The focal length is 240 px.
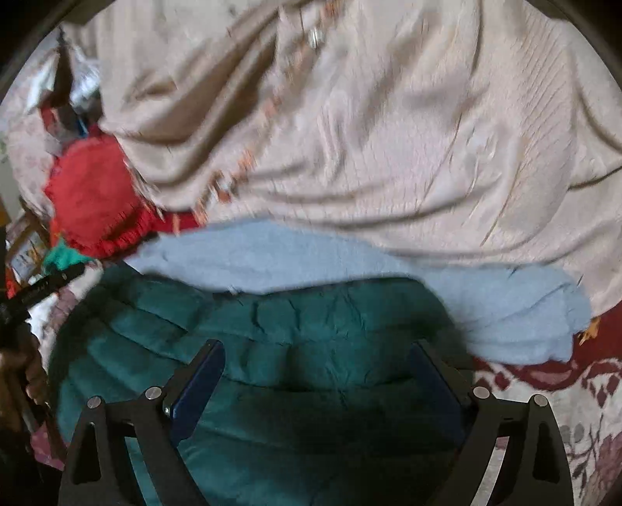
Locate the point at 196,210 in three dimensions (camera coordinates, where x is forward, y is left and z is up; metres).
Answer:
(0.383, 0.207, 0.114)

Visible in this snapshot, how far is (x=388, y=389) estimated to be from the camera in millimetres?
135

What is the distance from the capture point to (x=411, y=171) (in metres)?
0.267

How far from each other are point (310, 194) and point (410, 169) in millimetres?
136

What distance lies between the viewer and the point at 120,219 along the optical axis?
410 millimetres

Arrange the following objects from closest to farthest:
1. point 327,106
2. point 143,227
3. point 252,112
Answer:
1. point 327,106
2. point 252,112
3. point 143,227

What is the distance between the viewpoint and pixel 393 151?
0.273 metres

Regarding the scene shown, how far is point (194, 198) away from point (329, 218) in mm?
259

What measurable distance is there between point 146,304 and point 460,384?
290 millimetres

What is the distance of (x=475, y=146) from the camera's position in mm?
222

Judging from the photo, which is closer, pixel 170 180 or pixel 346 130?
pixel 346 130

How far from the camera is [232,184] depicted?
330 mm

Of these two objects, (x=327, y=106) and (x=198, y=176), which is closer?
(x=327, y=106)

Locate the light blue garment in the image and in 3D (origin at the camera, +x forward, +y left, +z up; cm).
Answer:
(311, 253), at (31.2, 0.1, 2.7)

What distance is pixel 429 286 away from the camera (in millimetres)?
253

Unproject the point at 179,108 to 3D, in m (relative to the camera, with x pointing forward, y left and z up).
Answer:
(0.297, 0.234, 0.290)

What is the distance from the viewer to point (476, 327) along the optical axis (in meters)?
0.214

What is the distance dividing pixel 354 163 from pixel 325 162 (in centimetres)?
3.9
